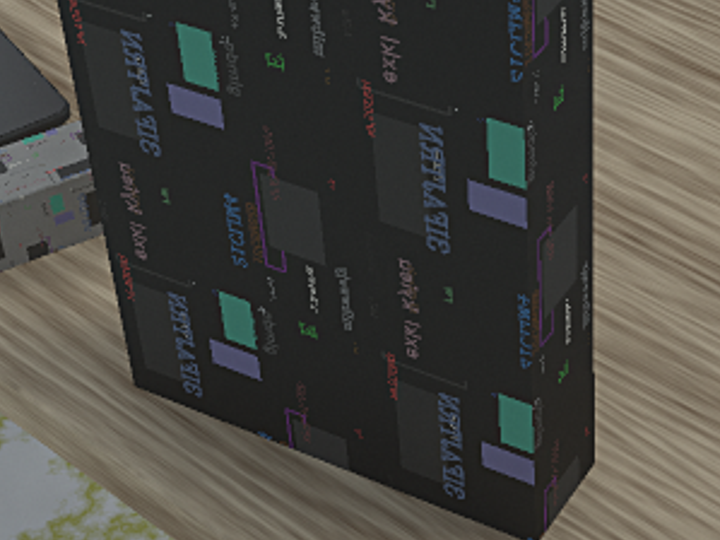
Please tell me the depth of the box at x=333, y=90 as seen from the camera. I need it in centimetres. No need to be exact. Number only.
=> 75
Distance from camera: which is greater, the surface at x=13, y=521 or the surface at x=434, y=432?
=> surface at x=13, y=521
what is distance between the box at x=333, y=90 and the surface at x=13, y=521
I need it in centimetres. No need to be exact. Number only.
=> 150
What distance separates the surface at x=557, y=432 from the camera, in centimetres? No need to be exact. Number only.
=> 83
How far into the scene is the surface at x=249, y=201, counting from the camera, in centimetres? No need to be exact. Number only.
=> 82
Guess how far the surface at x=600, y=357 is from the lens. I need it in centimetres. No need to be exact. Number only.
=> 93
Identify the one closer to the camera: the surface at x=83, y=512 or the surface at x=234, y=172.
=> surface at x=234, y=172
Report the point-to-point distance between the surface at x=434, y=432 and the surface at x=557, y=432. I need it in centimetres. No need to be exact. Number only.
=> 5
